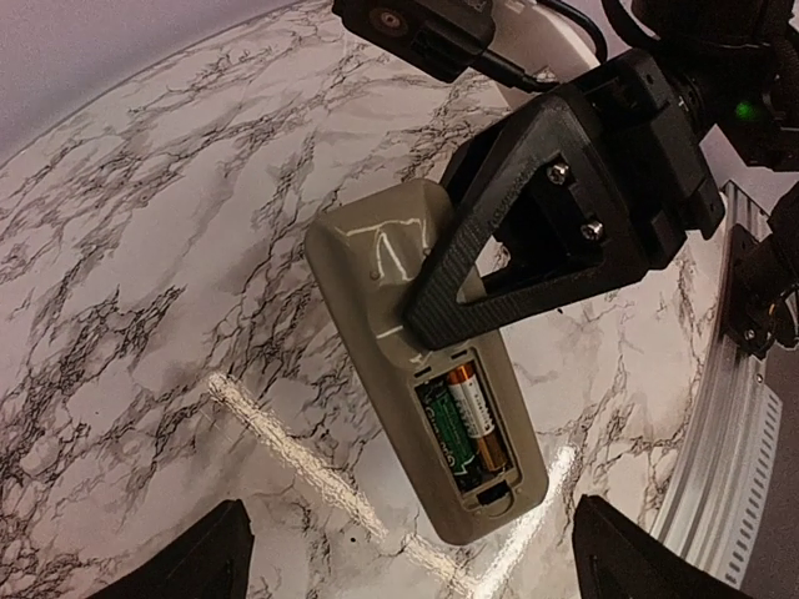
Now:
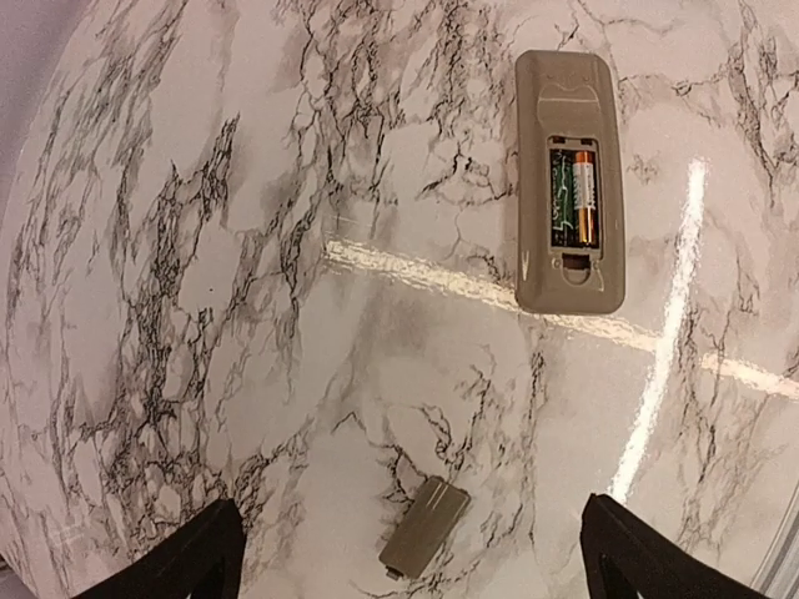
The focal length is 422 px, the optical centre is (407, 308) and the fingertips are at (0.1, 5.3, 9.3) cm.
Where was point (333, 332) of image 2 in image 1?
[172, 503]
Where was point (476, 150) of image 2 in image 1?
[335, 426]
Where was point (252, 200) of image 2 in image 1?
[160, 367]
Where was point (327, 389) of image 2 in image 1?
[149, 540]
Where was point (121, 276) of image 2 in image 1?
[34, 345]
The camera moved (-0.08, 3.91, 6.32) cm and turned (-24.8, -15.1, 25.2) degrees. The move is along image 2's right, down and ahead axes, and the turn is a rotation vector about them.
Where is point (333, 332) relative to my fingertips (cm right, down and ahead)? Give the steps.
Match in image 1: (172, 503)
Lens distortion: too large to triangulate
Depth ≈ 21.1 cm
Right of the camera = (x − centre x) × depth / focal length = (333 − 407) × 21.1 / 422 = -3.7 cm
Down from the camera = (y − centre y) × depth / focal length = (332 − 308) × 21.1 / 422 = 1.2 cm
Offset = (right, down, depth) − fingertips = (-3.7, 1.2, 21.1) − (0.1, 5.3, 9.3) = (-3.8, -4.1, 11.8) cm
Between the fingers? no
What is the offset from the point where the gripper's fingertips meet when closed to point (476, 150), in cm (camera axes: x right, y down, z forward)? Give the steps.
Match in image 1: (335, 426)
Lens distortion: too large to triangulate
Depth ≈ 19.9 cm
Right of the camera ≈ 3.5 cm
Down from the camera ≈ -7.9 cm
Offset = (right, down, depth) − fingertips = (3.5, -7.9, 19.9) − (0.1, 5.3, 9.3) = (3.4, -13.2, 10.6) cm
Between the fingers? no
